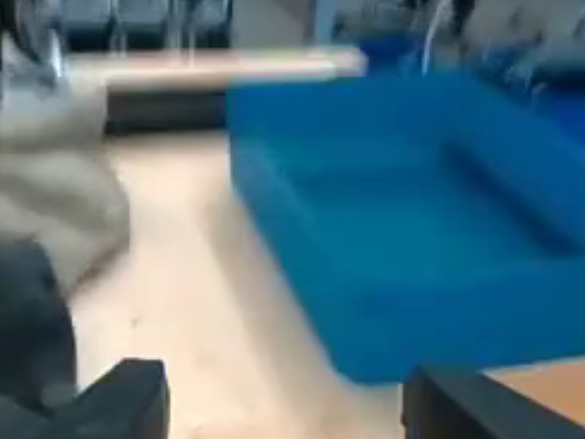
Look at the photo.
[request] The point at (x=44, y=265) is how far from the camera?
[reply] Approximately 369 mm.
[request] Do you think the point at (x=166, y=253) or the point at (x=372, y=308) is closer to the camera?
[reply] The point at (x=372, y=308).
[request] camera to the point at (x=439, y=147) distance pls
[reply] Approximately 601 mm.
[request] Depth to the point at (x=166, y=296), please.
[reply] Approximately 425 mm.
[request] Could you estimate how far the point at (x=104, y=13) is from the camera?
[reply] Approximately 2156 mm.
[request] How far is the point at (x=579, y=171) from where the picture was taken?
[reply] Approximately 476 mm.
